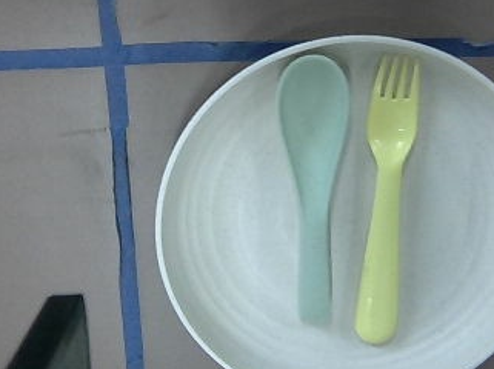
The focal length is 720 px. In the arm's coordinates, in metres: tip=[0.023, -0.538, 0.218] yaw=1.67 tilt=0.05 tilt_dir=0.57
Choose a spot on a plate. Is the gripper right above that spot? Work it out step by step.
Plate: pixel (476, 216)
Going straight down, the gripper lands at: (272, 110)
Error right in the image ≈ 0.108 m
Error up in the image ≈ -0.062 m
Image right, in the arm's axes = (cos(yaw), sin(yaw)) = (cos(1.67), sin(1.67)) = (-0.099, 0.995)
Image up, in the arm's axes = (-sin(yaw), cos(yaw)) = (-0.995, -0.099)
Move = error right × image right + error up × image up = 0.108 × (-0.099, 0.995) + (-0.062) × (-0.995, -0.099) = (0.051, 0.114) m
New position = tip + move = (0.023, -0.538) + (0.051, 0.114) = (0.074, -0.424) m
Length of the move = √(0.051² + 0.114²) = 0.125 m
Lined up (within 0.02 m)? 0.125 ≥ 0.02, so no
